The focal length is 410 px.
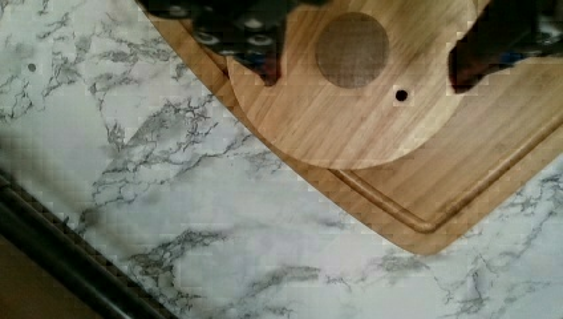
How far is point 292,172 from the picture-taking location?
29.8cm

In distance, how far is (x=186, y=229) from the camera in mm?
320

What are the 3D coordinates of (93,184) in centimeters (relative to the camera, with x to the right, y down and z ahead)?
(-15.1, 2.2, 31.9)

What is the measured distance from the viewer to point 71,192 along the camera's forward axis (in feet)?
1.061

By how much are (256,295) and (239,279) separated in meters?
0.019

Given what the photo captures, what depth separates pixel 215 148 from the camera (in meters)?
0.300

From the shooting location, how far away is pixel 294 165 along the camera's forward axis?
28.0cm

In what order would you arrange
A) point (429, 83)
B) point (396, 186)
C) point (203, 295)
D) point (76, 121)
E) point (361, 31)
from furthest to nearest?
point (203, 295)
point (76, 121)
point (396, 186)
point (429, 83)
point (361, 31)

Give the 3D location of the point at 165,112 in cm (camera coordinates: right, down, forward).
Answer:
(-8.9, -3.1, 29.7)

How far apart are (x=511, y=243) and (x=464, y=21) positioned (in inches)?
6.71

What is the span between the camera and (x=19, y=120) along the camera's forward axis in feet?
1.027

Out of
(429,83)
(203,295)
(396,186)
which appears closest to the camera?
(429,83)

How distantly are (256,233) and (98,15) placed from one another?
192mm

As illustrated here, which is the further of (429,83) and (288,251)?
(288,251)

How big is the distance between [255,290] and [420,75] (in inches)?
8.16

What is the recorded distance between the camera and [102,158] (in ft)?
1.026

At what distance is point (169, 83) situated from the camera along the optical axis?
0.953 feet

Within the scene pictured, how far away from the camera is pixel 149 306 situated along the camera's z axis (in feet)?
0.863

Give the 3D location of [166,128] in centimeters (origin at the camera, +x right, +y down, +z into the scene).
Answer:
(-8.9, -2.0, 30.0)

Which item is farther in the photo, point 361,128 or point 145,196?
point 145,196

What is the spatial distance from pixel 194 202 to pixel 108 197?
69 mm

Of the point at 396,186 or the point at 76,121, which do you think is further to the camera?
the point at 76,121
